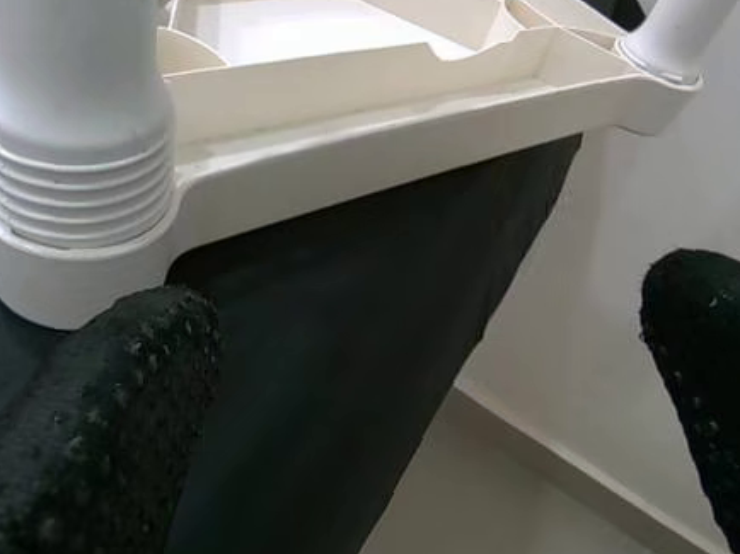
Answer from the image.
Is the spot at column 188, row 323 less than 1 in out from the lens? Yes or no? No.
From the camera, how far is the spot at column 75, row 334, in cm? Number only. 7.9
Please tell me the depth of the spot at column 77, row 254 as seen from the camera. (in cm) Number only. 17.8
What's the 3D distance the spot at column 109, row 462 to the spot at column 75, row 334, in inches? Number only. 0.7
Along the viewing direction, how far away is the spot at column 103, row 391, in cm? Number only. 7.0
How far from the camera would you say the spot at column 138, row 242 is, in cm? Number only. 18.5
